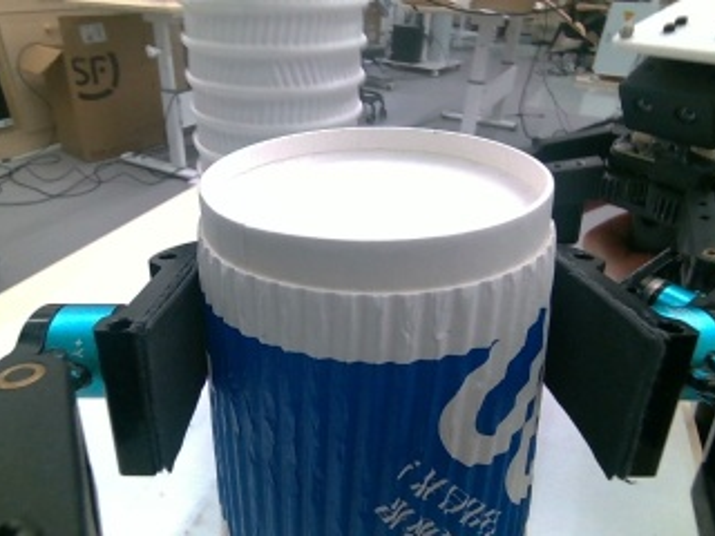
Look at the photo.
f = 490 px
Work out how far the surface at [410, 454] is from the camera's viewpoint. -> 7.3 centimetres
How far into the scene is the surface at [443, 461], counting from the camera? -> 7.4 centimetres
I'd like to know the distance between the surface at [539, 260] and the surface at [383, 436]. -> 3.5 centimetres
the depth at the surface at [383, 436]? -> 7.1 centimetres
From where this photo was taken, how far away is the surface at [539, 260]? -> 7.5 centimetres
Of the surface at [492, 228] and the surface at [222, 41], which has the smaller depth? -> the surface at [492, 228]
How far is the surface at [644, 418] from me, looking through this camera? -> 7.6 centimetres
